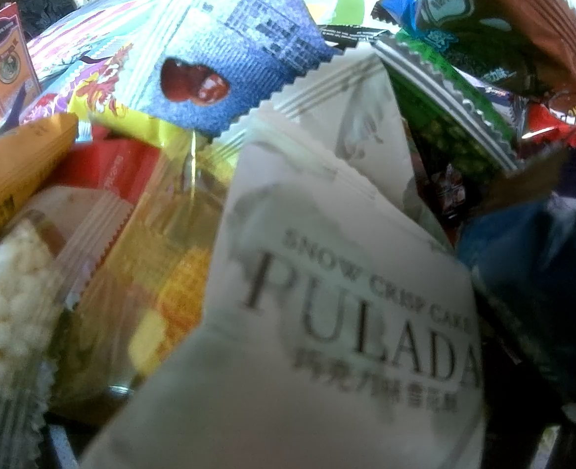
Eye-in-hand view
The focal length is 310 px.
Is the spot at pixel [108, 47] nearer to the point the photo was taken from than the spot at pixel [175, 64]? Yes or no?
No
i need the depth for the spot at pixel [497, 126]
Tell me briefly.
Close to 7.1 centimeters.
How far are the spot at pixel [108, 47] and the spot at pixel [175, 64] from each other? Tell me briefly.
Around 37.7 centimeters, point to point.
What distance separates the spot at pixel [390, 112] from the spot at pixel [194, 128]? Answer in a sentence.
That's roughly 5.7 centimeters.
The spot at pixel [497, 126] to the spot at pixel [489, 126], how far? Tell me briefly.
About 0.8 centimeters, straight-line.
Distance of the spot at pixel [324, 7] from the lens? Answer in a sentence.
The camera is 33.2 centimeters from the spot at pixel [324, 7].
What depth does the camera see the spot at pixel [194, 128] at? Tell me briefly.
Somewhere near 8.5 centimeters.
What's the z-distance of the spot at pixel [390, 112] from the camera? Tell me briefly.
Maybe 6.8 centimeters.
